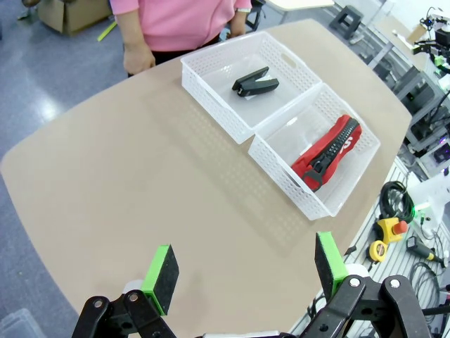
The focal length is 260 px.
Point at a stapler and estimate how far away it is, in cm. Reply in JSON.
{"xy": [247, 86], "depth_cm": 56.1}
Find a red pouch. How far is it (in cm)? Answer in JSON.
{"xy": [316, 165], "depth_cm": 44.9}
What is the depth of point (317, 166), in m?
0.45
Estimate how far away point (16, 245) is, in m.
1.03
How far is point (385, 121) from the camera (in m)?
0.74
